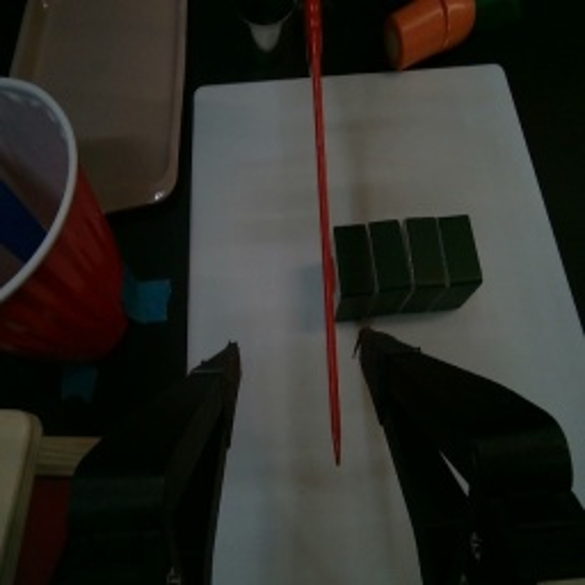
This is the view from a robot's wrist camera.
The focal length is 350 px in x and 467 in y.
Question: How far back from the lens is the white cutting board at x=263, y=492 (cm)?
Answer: 22.4 centimetres.

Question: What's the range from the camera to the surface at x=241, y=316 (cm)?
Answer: About 26.2 centimetres from the camera.

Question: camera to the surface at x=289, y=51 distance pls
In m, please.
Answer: Roughly 0.341 metres from the viewpoint.

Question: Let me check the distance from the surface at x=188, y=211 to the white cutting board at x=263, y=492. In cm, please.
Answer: Just about 17.5 centimetres.

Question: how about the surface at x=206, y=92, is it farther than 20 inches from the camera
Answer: Nope

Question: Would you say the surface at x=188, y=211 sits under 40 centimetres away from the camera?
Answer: Yep

